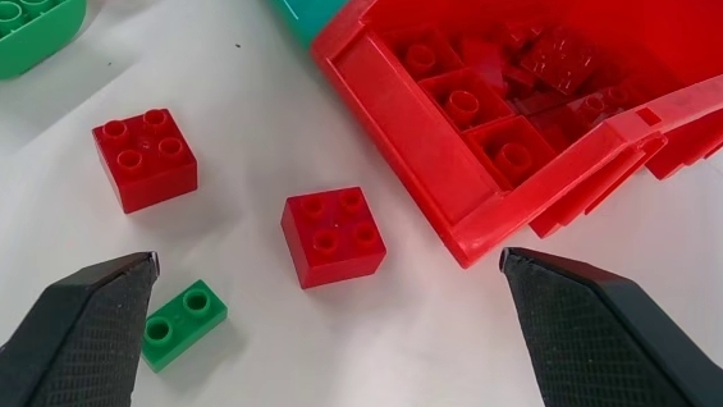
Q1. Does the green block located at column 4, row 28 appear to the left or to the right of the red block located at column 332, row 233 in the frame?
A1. left

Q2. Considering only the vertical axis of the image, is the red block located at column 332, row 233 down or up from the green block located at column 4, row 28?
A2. down

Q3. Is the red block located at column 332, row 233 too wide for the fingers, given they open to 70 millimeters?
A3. No.

